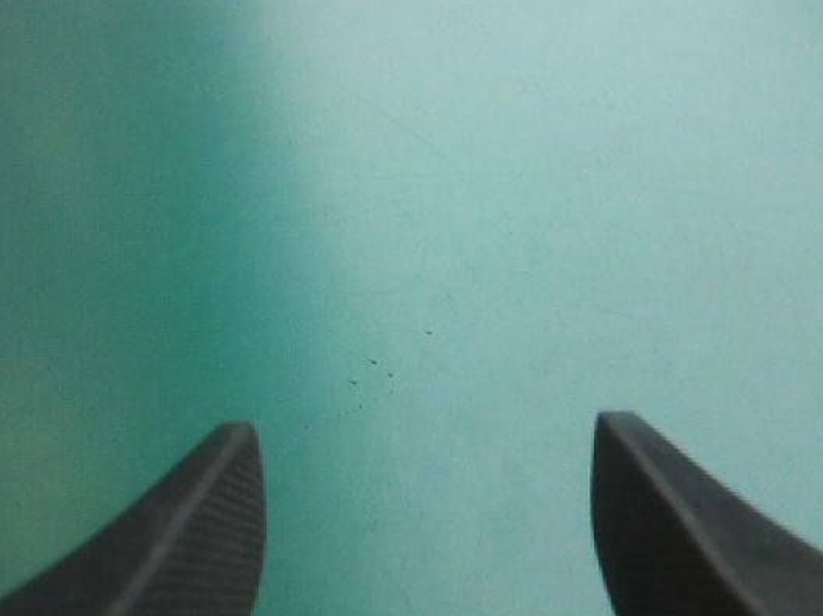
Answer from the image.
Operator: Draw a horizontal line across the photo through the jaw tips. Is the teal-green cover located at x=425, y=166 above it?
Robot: yes
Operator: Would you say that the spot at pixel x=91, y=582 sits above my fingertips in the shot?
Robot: no
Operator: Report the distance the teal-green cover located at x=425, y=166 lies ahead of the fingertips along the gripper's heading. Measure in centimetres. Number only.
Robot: 31.2
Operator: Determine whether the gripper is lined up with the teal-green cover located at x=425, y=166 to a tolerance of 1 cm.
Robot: no
